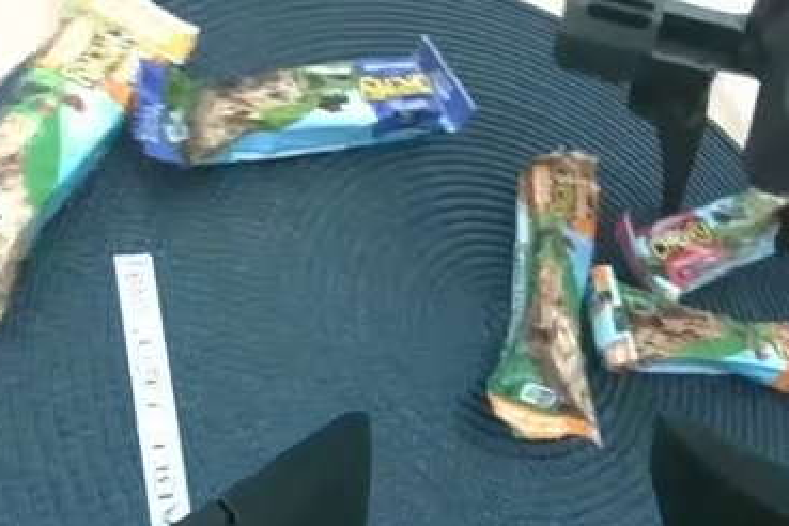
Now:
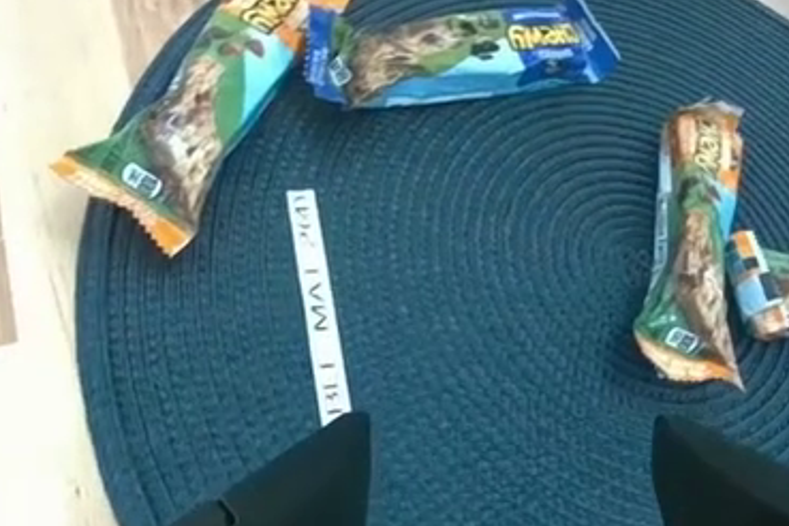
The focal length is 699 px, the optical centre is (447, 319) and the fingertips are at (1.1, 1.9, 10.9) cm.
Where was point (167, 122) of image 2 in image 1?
out of view
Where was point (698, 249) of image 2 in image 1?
[552, 300]
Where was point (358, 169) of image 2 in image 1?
[200, 230]
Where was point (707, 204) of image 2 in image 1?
[561, 255]
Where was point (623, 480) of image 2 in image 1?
out of view
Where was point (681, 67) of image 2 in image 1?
[539, 113]
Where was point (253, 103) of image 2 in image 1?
[72, 164]
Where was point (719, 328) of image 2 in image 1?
[576, 380]
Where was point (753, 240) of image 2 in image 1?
[609, 274]
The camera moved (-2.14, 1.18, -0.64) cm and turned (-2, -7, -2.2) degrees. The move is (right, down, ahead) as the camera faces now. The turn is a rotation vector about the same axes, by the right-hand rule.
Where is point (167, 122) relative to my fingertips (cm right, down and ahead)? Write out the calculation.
Match in image 1: out of view, so can't triangulate
Depth by eye ~ 21.4 cm
Right of the camera = (x - centre x) * depth / focal length = (167 - 447) * 21.4 / 699 = -8.6 cm
Down from the camera = (y - centre y) * depth / focal length = (122 - 319) * 21.4 / 699 = -6.0 cm
Offset = (right, down, depth) - fingertips = (-8.6, -6.0, 21.4) - (1.1, 1.9, 10.9) = (-9.7, -7.9, 10.5) cm
Between the fingers? no
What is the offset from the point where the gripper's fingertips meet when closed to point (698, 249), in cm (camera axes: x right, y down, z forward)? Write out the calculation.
Match in image 1: (552, 300)
Lens distortion: small
Without the rotation = (552, 300) rotated by (2, 7, 2.2) degrees = (643, 281)
Disparity in x = 643 - 698 = -55 px
Pixels from centre = 643 - 447 = 196 px
Depth = (focal length * move right - pixels from centre * move ahead) / disparity = (699 * (-2.14) - 196 * (-0.64)) / (-55) = (-1495.86 - (-125.44)) / (-55) = -1370.42 / (-55) = 24.9 cm
Right of the camera = (x - centre x) * depth / focal length = (698 - 447) * 24.9 / 699 = 8.9 cm
Down from the camera = (y - centre y) * depth / focal length = (249 - 319) * 24.9 / 699 = -2.5 cm
Offset = (right, down, depth) - fingertips = (8.9, -2.5, 24.9) - (1.1, 1.9, 10.9) = (7.8, -4.4, 14.0) cm
Between the fingers? no
